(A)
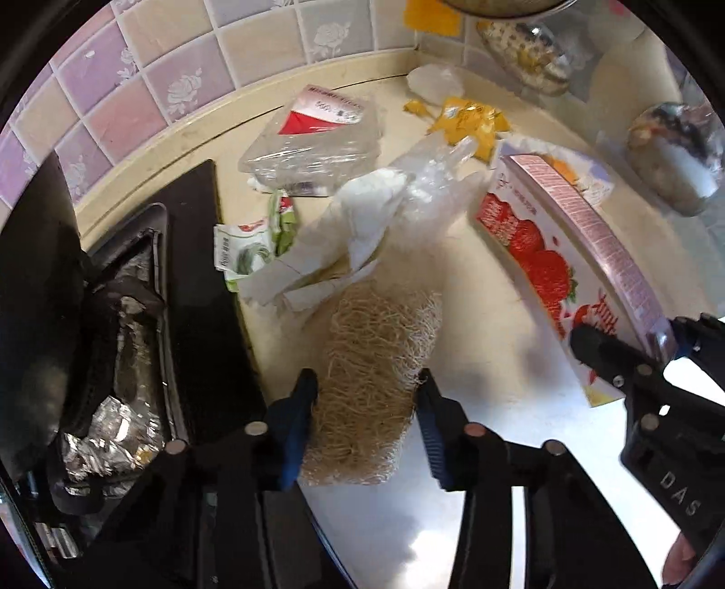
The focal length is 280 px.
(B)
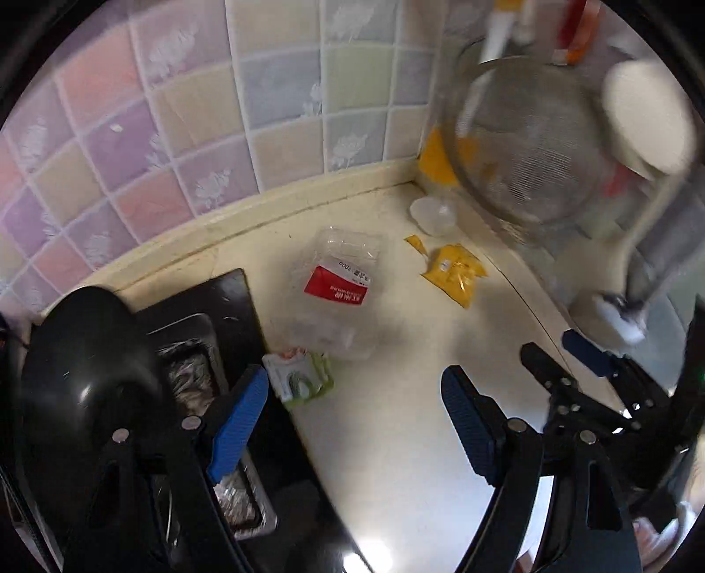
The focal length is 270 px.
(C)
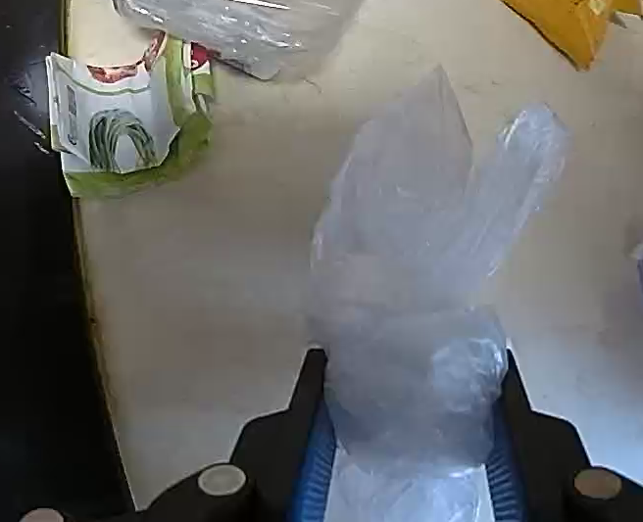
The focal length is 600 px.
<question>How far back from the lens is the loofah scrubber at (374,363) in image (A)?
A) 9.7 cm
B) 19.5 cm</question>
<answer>A)</answer>
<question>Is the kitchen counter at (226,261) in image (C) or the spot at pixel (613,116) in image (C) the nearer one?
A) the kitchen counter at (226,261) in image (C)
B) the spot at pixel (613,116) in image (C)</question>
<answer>A)</answer>
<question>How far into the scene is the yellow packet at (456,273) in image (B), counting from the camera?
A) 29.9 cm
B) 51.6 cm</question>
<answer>A)</answer>
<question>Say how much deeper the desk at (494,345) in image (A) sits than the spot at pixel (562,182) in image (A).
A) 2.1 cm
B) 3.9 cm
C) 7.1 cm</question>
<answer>B)</answer>
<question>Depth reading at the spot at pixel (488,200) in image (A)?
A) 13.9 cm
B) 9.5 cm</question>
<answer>A)</answer>
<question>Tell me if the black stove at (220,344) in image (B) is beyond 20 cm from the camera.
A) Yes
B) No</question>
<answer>A)</answer>
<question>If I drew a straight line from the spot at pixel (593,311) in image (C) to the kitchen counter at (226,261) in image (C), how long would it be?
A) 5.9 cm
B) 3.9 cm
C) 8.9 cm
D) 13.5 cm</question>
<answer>D)</answer>
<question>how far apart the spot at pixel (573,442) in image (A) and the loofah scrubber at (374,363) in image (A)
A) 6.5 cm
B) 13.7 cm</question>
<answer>B)</answer>
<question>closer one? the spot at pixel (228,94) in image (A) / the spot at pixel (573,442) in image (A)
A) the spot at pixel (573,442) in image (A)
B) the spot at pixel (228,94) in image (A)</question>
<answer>A)</answer>
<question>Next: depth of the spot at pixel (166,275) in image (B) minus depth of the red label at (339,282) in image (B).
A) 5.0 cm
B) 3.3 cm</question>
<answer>A)</answer>
